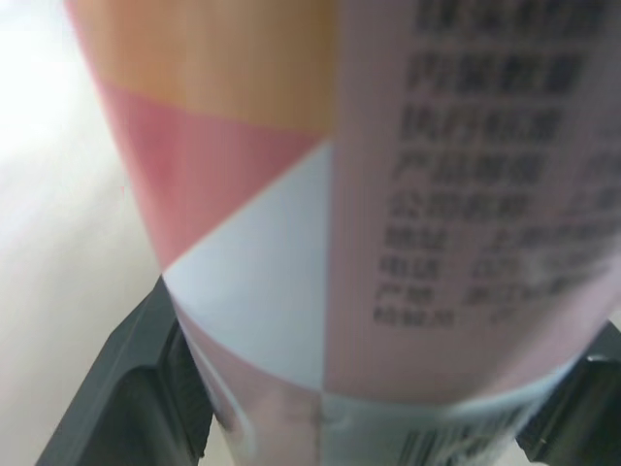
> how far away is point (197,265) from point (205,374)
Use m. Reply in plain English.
The distance is about 0.021 m.
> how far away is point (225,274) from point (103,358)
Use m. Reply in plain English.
The distance is about 0.027 m.
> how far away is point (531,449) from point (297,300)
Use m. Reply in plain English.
The distance is about 0.053 m.
